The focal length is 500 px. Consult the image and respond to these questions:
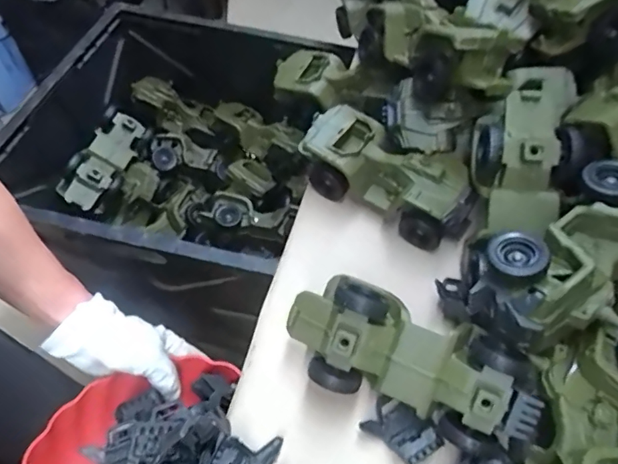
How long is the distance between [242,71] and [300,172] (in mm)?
197

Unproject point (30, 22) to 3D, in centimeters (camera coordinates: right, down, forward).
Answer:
(-80.4, -60.7, 145.1)

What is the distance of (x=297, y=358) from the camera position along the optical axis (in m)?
0.463

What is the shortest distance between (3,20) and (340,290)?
1.536 metres

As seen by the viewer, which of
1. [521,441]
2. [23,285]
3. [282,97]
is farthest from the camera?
[282,97]

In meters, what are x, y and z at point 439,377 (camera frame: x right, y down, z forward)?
(0.102, 0.114, 0.386)

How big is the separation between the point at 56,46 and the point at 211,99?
85.7cm

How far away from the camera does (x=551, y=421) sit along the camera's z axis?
1.163 ft

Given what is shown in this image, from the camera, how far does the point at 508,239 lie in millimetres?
369

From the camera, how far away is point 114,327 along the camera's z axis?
17.80 inches

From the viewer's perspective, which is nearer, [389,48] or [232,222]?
[389,48]

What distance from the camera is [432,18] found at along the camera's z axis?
1.588ft

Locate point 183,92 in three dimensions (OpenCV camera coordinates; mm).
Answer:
(-232, -258, 919)

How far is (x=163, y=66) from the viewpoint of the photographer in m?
0.883

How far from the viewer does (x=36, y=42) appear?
1.474 m

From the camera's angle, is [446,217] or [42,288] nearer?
[42,288]

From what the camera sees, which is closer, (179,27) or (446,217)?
(446,217)

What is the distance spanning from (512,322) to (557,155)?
0.170 metres

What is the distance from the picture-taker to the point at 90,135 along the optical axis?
2.630 ft

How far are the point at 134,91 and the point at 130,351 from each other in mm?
566

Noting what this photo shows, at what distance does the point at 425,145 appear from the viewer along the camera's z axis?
505mm

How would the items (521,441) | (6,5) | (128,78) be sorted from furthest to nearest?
(6,5) > (128,78) > (521,441)

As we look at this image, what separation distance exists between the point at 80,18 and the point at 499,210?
143.2 cm
